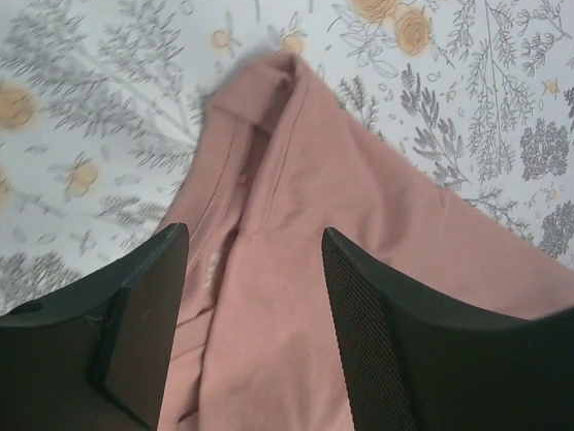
What direction, left or right, puts the gripper in line with the wrinkled pink cloth at (x=287, y=167)?
A) right B) left
Answer: A
how far ahead of the gripper tips is the wrinkled pink cloth at (x=287, y=167) along its axis
A) 5.6 cm B) 3.9 cm C) 8.0 cm
Answer: C
